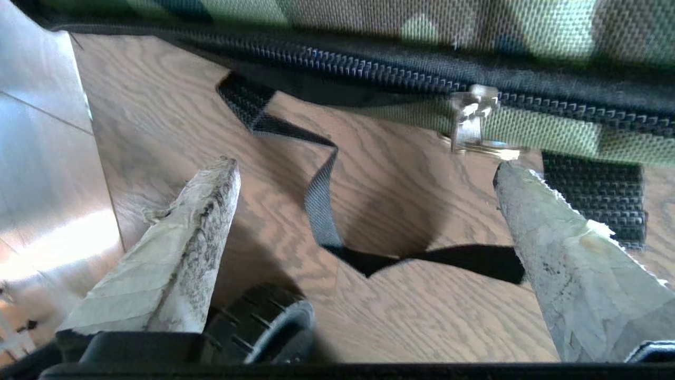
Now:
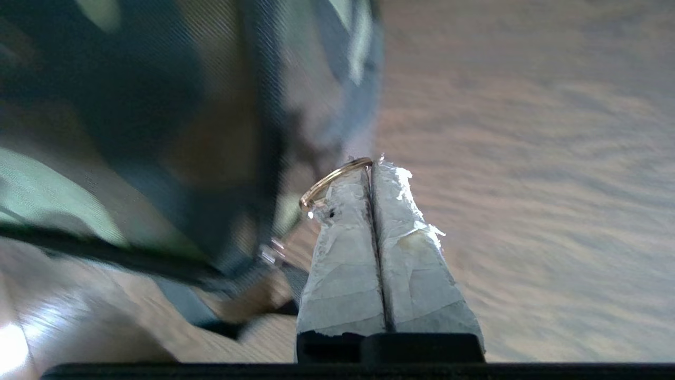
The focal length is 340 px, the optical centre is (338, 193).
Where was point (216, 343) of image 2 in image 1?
[360, 279]
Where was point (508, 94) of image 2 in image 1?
out of view
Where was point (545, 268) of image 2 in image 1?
out of view
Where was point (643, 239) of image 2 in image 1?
out of view
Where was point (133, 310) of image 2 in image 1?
[252, 222]
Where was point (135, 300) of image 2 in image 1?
[257, 211]
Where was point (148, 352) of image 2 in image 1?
[262, 272]
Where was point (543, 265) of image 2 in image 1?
out of view
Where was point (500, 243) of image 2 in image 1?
out of view
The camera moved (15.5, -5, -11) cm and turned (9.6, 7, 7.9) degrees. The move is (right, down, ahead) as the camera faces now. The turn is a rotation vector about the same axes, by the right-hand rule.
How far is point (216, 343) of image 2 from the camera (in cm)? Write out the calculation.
Same point in image 1: (360, 279)
Lens distortion: small
With the camera's turn undone = (360, 279) rotated by (-9.6, -7, -7.9) degrees = (335, 341)
Disparity in x = 335 - 216 = 119 px
Pixels from centre = 335 - 338 = -3 px
Depth = (focal length · move right - pixels from centre · move ahead) / disparity = (340 · 15.5 - (-3) · (-11)) / 119 = (5270 - 33) / 119 = 5237 / 119 = 44.0 cm
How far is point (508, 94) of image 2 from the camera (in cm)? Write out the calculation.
Same point in image 1: out of view, so can't triangulate
Depth ≈ 24.1 cm
